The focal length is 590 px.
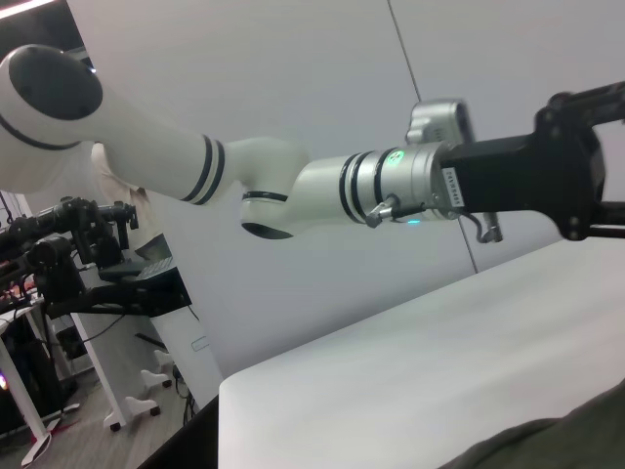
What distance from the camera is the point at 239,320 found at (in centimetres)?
83.3

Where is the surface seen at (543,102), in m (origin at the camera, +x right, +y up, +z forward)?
(0.328, 0.196, 0.870)

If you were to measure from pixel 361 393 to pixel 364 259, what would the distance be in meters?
0.28

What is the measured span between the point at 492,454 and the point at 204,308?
51.1 cm

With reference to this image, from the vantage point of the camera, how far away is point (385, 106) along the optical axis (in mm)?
832

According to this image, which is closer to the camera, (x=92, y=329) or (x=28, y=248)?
(x=28, y=248)

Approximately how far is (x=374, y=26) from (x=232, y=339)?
0.48m

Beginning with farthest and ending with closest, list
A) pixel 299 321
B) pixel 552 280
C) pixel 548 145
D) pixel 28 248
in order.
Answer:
pixel 28 248
pixel 299 321
pixel 552 280
pixel 548 145

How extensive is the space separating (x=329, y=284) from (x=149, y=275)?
0.91 meters

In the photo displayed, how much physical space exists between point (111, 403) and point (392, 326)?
2.69 metres

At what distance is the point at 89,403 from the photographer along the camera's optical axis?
3.71 meters

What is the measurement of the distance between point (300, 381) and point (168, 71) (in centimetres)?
43.4

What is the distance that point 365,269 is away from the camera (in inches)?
33.56

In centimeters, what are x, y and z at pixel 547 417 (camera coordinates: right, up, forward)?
(17.3, -13.7, 45.2)

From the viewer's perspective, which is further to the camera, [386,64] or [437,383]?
[386,64]

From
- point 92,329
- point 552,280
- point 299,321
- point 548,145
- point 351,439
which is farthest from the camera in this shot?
point 92,329

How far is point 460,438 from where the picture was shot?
465 mm

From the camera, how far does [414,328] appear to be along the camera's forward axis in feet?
2.41

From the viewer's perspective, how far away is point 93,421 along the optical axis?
130.74 inches

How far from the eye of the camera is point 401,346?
690 millimetres

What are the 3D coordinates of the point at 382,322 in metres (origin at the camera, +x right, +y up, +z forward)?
(0.087, -0.116, 0.800)

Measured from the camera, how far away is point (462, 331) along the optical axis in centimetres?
67.2

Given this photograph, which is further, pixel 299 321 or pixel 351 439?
pixel 299 321
